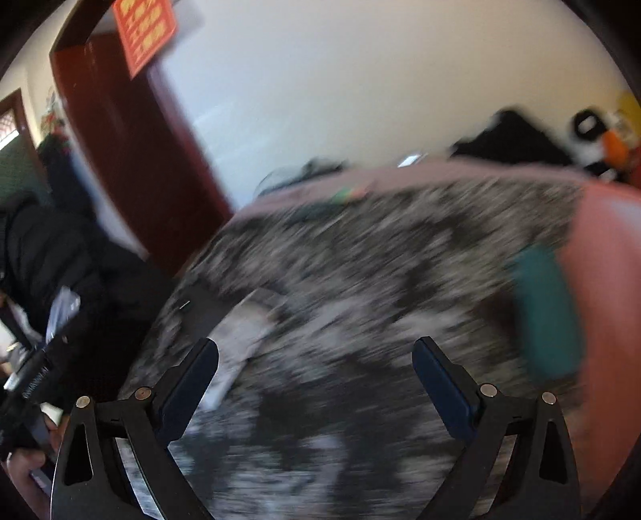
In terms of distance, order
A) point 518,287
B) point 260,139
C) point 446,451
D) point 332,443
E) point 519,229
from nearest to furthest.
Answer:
point 446,451
point 332,443
point 518,287
point 519,229
point 260,139

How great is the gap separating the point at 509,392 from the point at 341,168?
67.3cm

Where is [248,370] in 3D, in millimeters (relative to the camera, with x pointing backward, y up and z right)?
(-246, -107, -72)

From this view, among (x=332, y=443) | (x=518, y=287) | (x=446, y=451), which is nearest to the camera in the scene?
(x=446, y=451)

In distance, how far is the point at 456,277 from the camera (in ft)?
0.805

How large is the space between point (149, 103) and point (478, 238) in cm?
155.6

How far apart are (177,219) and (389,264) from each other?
4.164 feet

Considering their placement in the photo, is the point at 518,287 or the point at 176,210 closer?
the point at 518,287

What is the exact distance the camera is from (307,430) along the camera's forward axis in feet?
0.584

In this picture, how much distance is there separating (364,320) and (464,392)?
18.5 centimetres

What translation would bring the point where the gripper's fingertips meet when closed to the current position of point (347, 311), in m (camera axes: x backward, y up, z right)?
(-0.135, -0.007, 0.035)

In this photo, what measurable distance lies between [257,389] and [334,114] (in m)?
0.649

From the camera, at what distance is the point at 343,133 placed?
1.959 ft

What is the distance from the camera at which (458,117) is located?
1.488 ft

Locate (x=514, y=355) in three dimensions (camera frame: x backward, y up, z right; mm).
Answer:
(-159, -75, 181)

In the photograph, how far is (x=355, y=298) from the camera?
27.5cm

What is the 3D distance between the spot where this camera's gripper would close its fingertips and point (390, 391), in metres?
0.105

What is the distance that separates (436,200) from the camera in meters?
0.369

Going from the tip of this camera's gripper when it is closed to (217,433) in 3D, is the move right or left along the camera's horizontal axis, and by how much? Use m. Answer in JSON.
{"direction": "left", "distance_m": 0.099}

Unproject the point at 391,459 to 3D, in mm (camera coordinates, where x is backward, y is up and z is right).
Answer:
(-141, -143, 58)

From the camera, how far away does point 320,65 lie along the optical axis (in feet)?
1.535

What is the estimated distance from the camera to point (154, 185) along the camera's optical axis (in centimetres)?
105.5

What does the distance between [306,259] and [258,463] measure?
0.274 metres

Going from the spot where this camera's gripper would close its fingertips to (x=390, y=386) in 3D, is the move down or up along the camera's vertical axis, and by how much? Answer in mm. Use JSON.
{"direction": "down", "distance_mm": 61}

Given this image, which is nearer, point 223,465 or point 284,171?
point 223,465

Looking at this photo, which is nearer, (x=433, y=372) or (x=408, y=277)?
(x=433, y=372)

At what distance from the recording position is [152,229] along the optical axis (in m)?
1.123
